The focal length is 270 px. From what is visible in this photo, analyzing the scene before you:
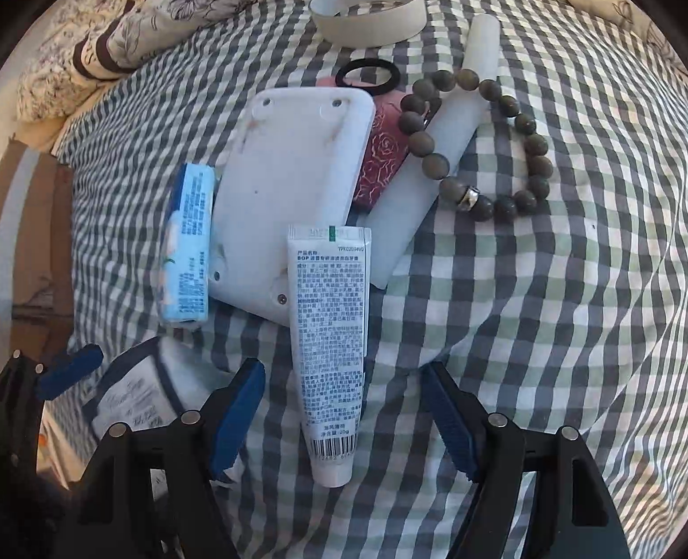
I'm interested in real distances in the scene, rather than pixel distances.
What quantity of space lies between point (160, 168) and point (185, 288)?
136 mm

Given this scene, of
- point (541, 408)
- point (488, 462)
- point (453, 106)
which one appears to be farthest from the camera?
point (453, 106)

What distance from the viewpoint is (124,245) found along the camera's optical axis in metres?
0.155

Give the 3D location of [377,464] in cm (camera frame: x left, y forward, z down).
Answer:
(-1.4, 9.7, 7.9)

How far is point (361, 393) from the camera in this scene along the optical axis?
0.310 ft

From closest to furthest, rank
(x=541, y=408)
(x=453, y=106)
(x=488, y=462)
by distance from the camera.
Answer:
(x=488, y=462)
(x=541, y=408)
(x=453, y=106)

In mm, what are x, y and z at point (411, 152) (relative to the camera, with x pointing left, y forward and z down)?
(-29, 108, -55)

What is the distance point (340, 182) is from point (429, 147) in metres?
0.046

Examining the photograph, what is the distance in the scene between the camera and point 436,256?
0.344 ft

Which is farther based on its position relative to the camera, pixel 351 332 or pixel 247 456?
pixel 247 456

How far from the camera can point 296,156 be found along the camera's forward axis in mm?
94

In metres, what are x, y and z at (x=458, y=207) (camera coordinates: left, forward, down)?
(-0.047, 0.103, -0.030)

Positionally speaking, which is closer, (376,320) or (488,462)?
(488,462)

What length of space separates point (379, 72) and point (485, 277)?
0.125 m

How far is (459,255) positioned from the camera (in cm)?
10.2

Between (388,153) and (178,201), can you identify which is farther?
(388,153)

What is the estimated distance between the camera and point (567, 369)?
0.266 feet

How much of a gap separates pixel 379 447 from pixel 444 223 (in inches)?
3.83

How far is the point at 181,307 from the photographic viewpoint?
0.083 meters

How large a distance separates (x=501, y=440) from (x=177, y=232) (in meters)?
0.127

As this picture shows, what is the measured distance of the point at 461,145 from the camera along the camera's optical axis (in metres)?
0.105

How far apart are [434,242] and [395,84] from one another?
88 millimetres

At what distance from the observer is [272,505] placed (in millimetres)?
104
